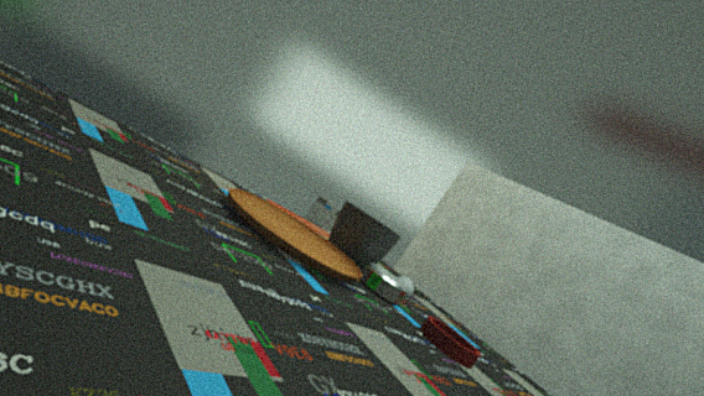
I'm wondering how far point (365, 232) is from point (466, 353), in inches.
10 in
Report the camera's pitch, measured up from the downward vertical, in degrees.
89 degrees
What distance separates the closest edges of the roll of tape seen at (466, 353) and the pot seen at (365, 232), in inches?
6 in
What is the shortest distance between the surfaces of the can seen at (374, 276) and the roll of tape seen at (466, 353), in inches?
2 in
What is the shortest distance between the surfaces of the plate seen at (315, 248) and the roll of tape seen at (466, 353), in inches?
5 in
